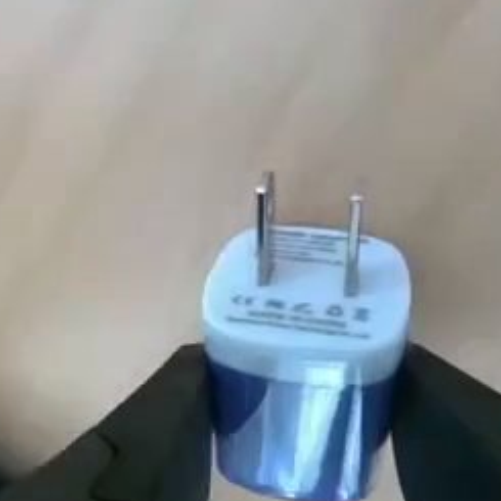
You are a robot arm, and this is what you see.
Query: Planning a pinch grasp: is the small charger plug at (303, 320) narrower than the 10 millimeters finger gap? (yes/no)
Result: no
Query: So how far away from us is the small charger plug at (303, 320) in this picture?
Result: 0.093 meters
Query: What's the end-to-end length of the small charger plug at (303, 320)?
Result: 0.042 meters
